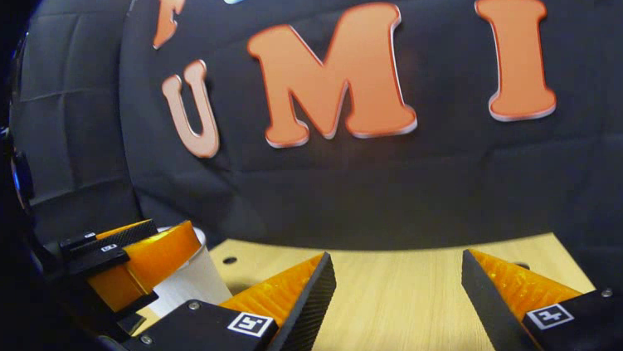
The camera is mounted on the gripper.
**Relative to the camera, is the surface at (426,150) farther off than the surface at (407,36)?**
yep

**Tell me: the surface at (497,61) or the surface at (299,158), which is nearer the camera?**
the surface at (497,61)

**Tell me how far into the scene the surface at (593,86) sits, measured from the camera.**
283 mm

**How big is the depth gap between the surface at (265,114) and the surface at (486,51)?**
247 mm

